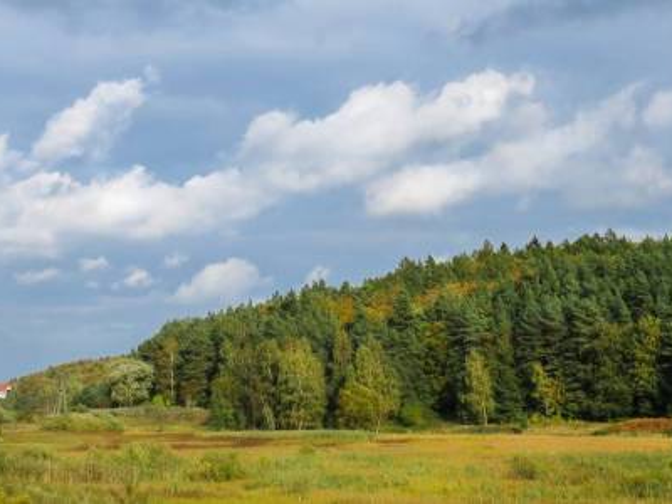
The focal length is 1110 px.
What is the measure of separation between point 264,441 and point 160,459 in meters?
26.1

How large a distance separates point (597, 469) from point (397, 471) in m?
7.56

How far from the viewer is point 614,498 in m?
30.8

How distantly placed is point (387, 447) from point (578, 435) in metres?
19.8

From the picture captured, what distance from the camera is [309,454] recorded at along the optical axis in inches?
2129

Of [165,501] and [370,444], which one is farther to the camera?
[370,444]

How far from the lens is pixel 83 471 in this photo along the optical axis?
40.6 metres

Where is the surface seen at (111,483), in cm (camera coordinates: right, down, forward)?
(-744, 771, 3746)

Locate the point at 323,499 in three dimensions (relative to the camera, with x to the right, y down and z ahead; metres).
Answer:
(-0.34, 7.10, 31.78)

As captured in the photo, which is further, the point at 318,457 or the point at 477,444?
the point at 477,444

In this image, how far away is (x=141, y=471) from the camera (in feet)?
140

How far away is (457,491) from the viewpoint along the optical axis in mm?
34166

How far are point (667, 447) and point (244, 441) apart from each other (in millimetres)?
30549

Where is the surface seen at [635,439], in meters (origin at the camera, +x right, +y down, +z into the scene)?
(18.15, 11.33, 65.80)

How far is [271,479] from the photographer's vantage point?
3984 cm

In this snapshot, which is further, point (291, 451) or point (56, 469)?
point (291, 451)

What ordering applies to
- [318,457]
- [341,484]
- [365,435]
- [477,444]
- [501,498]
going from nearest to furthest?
[501,498] → [341,484] → [318,457] → [477,444] → [365,435]

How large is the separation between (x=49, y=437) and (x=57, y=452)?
26.1 metres

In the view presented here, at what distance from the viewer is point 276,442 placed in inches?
2777

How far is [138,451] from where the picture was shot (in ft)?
159

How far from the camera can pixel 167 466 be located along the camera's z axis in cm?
4594

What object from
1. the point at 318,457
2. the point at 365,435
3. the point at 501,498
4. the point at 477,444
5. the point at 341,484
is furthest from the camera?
the point at 365,435

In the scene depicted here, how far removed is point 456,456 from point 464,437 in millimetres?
27111
